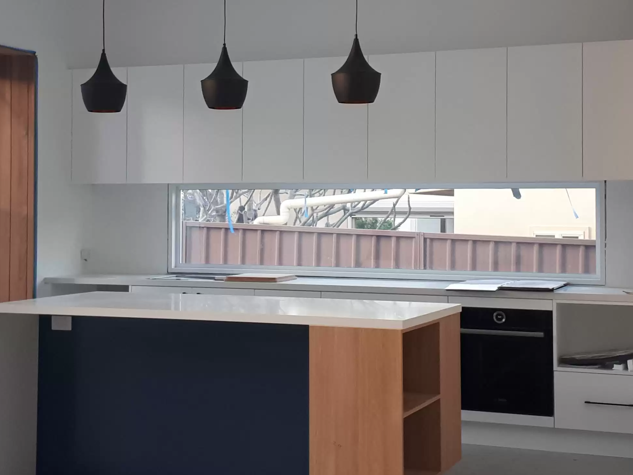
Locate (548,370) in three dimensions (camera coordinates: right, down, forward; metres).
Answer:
(1.24, 0.71, 6.12)

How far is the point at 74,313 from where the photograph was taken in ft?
16.5

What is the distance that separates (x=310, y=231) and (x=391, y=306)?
232 cm

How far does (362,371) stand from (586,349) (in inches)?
84.9

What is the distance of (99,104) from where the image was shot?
17.4 feet

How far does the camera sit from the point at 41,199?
280 inches

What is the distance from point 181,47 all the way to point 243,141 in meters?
0.96

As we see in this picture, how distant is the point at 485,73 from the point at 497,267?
132 cm

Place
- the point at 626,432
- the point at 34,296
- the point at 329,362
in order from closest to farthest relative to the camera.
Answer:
the point at 329,362
the point at 626,432
the point at 34,296

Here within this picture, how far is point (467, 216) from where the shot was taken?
23.1ft

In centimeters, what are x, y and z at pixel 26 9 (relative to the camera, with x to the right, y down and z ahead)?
(-181, -142, 693)

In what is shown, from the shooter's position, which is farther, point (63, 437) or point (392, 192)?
point (392, 192)

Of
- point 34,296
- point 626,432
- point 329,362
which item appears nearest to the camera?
point 329,362

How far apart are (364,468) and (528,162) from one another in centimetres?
230

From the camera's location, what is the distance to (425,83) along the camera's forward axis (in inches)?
254

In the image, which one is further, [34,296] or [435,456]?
[34,296]

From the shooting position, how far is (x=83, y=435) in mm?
5386

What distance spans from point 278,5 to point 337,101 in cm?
113

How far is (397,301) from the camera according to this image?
576cm

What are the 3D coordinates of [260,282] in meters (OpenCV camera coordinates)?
(-0.34, 0.27, 6.78)

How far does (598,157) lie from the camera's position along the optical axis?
239 inches

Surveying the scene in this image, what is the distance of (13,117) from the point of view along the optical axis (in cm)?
706
